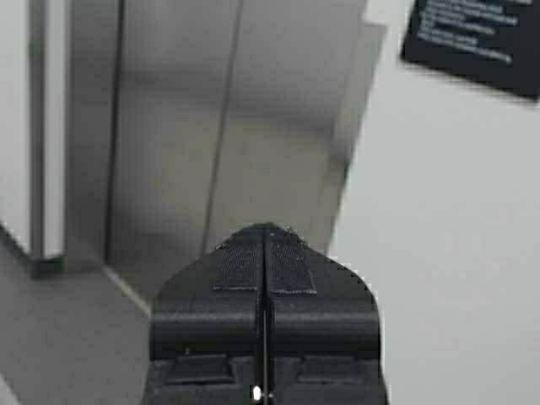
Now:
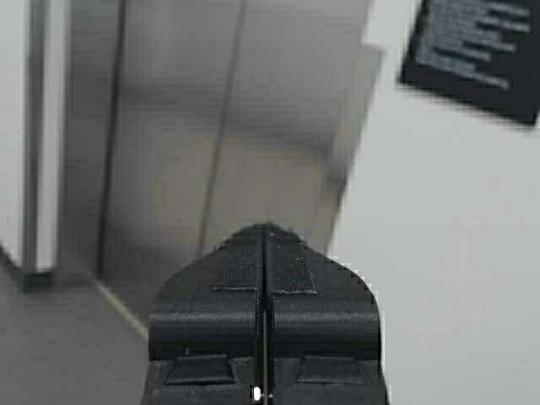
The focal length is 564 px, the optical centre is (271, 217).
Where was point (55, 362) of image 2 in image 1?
[65, 348]
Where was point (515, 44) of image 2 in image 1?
[515, 17]
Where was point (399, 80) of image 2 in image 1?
[400, 59]
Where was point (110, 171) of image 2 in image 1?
[115, 157]
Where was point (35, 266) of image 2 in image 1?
[41, 252]
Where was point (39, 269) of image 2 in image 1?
[46, 256]
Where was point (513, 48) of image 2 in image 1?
[514, 21]
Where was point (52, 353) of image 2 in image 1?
[62, 340]
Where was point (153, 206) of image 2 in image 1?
[158, 191]
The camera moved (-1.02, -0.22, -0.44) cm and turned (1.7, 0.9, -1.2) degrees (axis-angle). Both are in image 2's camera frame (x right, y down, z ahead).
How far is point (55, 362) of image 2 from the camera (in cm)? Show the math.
Same point in image 1: (65, 348)
Lens distortion: small
Corrected for the turn = (65, 348) rotated by (-1.7, -0.9, 1.2) degrees = (50, 362)
Parallax in x = 50 - 55 = -5 px, too small to triangulate
Depth ≈ 153.2 cm
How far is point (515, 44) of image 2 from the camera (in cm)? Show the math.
Same point in image 1: (515, 17)
Lens distortion: small
Corrected for the turn = (515, 17) rotated by (-1.7, -0.9, 1.2) degrees = (506, 42)
Parallax in x = 506 - 515 = -9 px, too small to triangulate
Depth ≈ 62.0 cm
